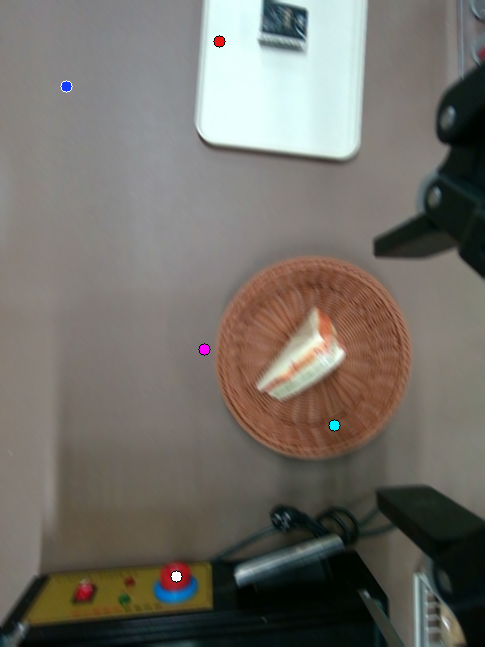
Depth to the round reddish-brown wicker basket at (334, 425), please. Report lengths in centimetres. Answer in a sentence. I'd estimate 60.8 centimetres.
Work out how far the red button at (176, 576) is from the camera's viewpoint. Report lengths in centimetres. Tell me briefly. Roughly 53.1 centimetres.
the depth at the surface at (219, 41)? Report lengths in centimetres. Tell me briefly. Approximately 62.3 centimetres.
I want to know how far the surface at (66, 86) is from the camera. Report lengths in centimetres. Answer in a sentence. It's roughly 59.5 centimetres from the lens.
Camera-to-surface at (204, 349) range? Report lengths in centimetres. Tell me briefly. Roughly 61.0 centimetres.
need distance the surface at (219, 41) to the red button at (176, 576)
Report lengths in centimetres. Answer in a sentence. I'd say 80.2 centimetres.
